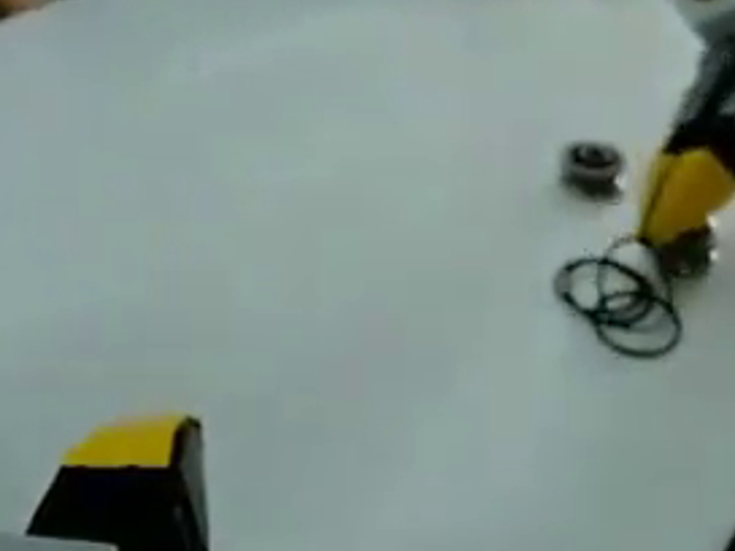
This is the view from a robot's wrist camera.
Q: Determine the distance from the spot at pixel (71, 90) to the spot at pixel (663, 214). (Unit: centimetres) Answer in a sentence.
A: Measured in 3D, the distance from the spot at pixel (71, 90) to the spot at pixel (663, 214) is 56.4 cm.
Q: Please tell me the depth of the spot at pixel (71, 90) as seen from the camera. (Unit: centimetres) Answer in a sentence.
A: The range from the camera to the spot at pixel (71, 90) is 53.1 cm.
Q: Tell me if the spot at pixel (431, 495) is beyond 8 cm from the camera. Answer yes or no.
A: Yes.
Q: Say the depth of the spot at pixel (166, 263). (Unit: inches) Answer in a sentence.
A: The camera sees the spot at pixel (166, 263) at a depth of 12.3 in.
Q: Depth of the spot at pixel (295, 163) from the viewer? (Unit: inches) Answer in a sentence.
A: The estimated depth of the spot at pixel (295, 163) from the camera is 15.1 in.
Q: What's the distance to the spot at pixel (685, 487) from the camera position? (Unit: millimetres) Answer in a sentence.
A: The estimated depth of the spot at pixel (685, 487) from the camera is 183 mm.
